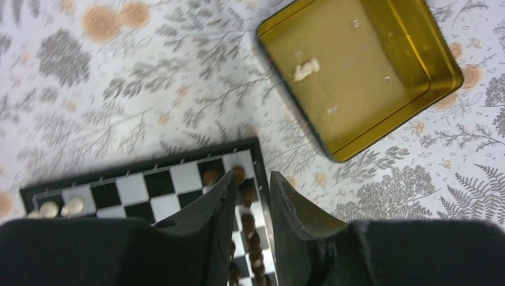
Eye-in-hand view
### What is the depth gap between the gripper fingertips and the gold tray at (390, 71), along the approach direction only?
Roughly 19.4 cm

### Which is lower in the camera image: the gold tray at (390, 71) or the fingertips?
The fingertips

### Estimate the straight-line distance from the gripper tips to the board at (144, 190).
Roughly 20.2 cm

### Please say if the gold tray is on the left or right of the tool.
Right

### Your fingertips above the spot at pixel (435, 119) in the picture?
No

